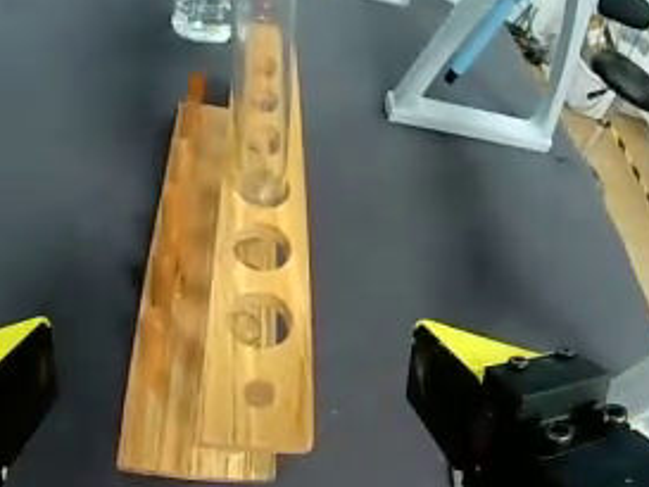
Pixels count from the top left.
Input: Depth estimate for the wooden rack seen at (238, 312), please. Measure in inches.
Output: 6.6
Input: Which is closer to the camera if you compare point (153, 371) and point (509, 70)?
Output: point (153, 371)
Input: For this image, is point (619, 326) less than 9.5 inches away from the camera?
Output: No
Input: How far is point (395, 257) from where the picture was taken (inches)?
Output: 12.4
